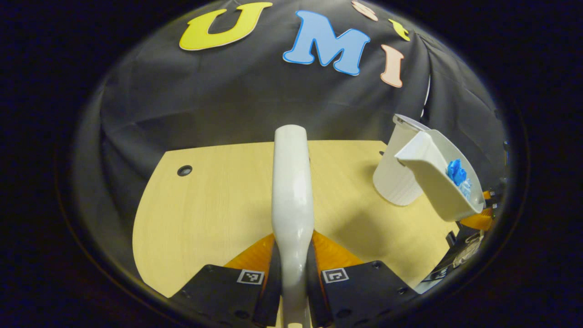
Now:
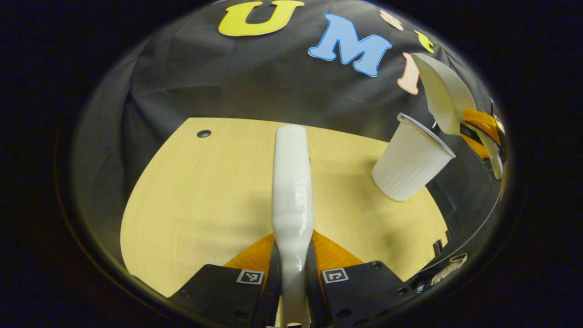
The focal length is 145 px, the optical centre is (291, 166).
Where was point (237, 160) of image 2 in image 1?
[227, 201]
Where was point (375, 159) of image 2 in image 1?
[374, 163]
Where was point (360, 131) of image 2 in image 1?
[350, 137]
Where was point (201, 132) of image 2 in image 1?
[180, 169]
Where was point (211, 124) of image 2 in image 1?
[191, 155]
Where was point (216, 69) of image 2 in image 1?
[184, 92]
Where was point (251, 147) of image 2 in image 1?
[239, 181]
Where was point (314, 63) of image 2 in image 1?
[291, 69]
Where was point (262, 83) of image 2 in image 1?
[237, 100]
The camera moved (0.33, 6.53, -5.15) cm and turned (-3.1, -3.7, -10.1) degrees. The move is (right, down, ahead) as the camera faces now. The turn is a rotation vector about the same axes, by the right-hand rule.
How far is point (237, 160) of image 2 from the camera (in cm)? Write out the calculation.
Same point in image 1: (227, 201)
Lens distortion: too large to triangulate
Depth ≈ 35.5 cm
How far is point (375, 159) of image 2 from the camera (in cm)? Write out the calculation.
Same point in image 1: (374, 163)
Lens distortion: too large to triangulate
Depth ≈ 52.7 cm
